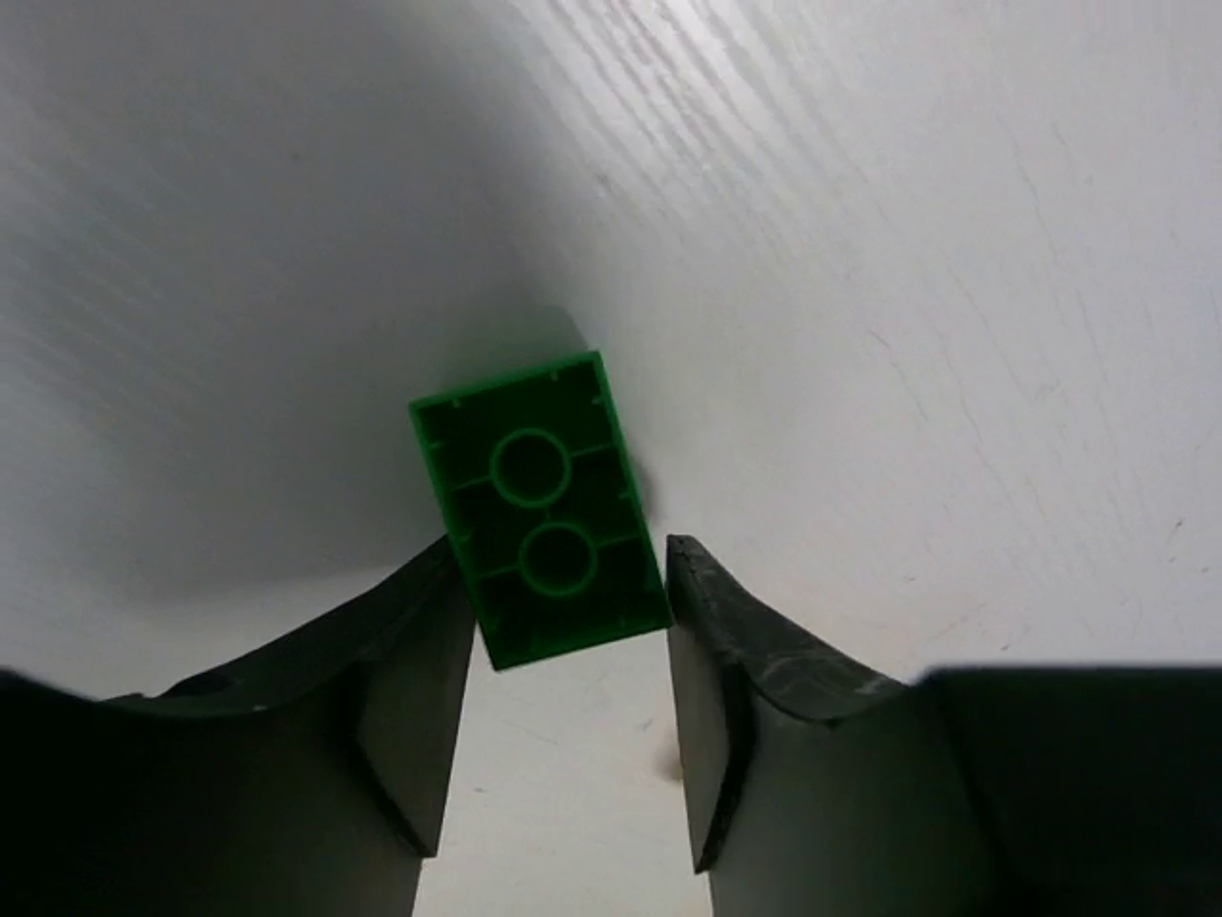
Planning a pinch grasp on the green brick: how wide is it? Use cm. Leave out the unit.
3.1
Tell me how far into the scene the green brick sits, measured from the camera. Use cm. Leave out the unit.
12.2
Length of the green brick? Use cm. Leave out the unit.
4.9
